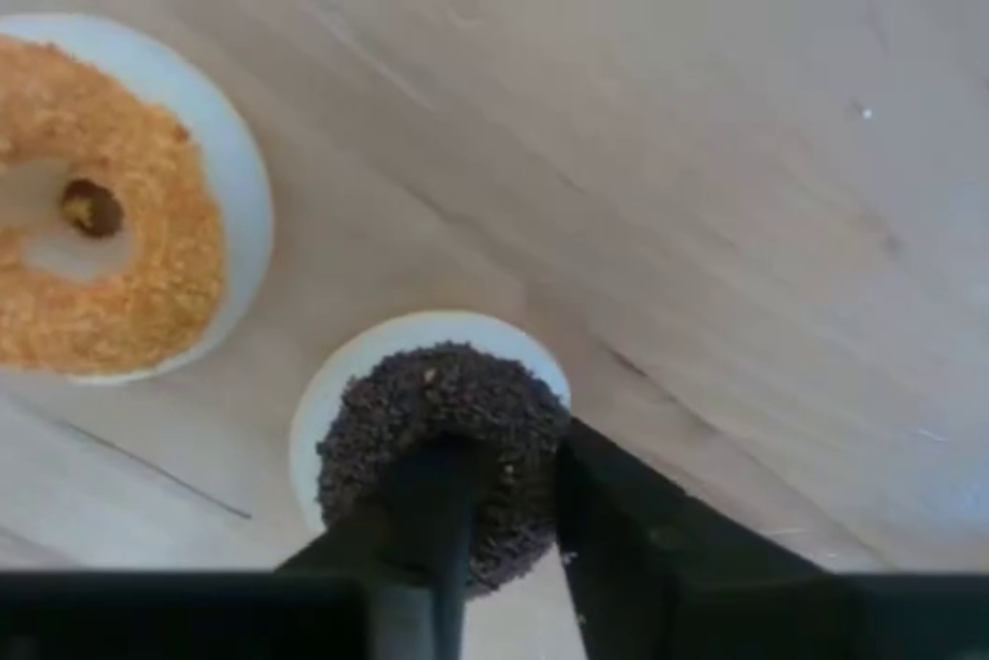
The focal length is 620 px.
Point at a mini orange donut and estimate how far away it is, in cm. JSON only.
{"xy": [4, 104], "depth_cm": 7.3}
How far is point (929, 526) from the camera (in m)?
0.136
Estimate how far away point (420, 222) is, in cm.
10.1
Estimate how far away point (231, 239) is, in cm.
8.8
